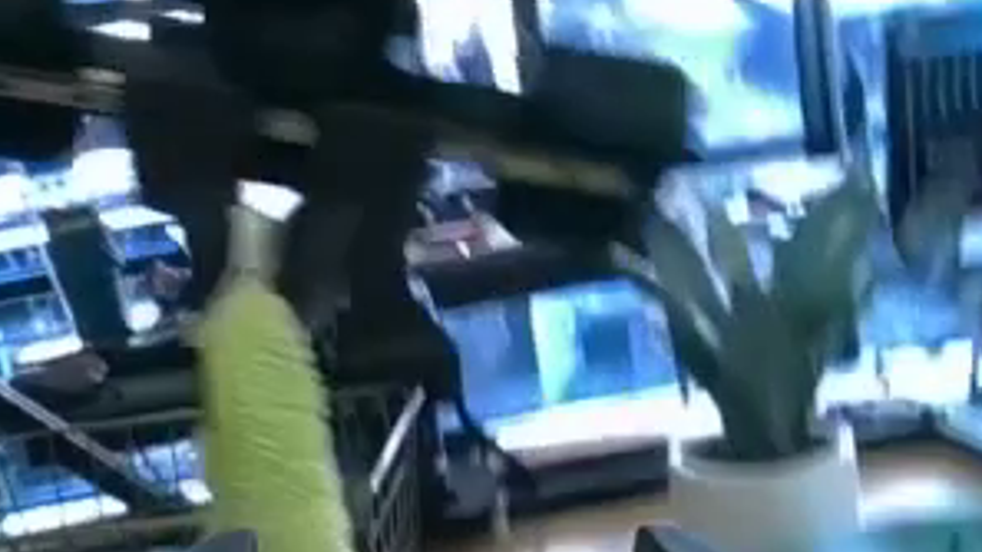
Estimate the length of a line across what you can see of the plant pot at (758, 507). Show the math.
True span ≈ 9.7 cm
Opposite edges: (672, 507), (857, 491)
Span in pixels = √((857 − 672)² + (507 − 491)²) = 186 px
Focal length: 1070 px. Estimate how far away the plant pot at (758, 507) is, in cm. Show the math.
Distance = focal length × true span / span in pixels = 1070 × 9.7 / 186 = 55.8 cm
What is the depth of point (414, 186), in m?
0.26
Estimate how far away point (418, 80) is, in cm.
25.2
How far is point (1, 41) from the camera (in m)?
0.26
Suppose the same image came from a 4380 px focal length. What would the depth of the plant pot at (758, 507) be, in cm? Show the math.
Distance = focal length × true span / span in pixels = 4380 × 9.7 / 186 = 228.4 cm
